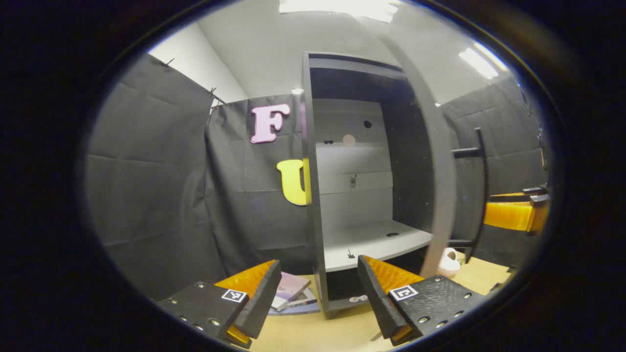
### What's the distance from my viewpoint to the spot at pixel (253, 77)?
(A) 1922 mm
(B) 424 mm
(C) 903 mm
(A)

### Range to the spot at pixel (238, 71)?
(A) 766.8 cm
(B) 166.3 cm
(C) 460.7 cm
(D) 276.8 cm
(B)

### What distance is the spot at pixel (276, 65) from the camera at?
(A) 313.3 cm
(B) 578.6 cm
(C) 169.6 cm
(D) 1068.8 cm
(C)

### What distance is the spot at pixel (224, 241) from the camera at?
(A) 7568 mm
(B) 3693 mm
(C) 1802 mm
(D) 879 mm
(D)

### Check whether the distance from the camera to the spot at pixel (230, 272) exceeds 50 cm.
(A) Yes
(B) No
(A)

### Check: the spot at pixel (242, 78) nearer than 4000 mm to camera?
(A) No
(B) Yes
(B)

